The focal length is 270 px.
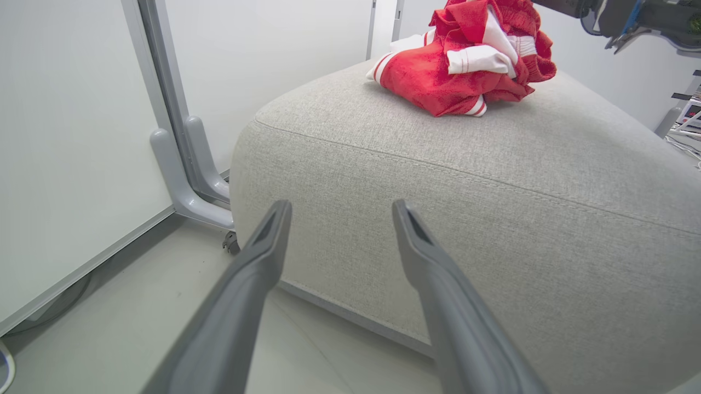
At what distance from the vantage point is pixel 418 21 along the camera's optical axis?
124.5 cm

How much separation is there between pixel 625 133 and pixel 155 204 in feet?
2.427

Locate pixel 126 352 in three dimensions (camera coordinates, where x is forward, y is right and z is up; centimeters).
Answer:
(39.2, -34.7, -25.4)

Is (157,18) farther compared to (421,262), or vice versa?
(157,18)

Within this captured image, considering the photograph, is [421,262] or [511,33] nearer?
[421,262]

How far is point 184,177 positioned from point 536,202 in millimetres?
622

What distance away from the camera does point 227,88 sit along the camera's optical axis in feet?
2.036

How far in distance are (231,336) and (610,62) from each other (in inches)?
60.02

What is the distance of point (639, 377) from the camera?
22.5cm

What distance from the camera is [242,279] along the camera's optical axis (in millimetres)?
71

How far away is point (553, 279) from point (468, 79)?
0.199 meters

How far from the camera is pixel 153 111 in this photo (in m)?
0.478

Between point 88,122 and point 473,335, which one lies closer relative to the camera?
point 473,335

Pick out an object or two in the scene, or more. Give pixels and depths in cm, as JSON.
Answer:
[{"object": "clothing", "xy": [460, 70], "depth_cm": 25.2}]

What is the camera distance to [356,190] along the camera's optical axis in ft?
0.876

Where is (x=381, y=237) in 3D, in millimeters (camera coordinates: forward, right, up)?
(271, 31, -49)

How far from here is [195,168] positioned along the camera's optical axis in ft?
1.958

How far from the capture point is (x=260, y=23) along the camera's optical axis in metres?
0.657
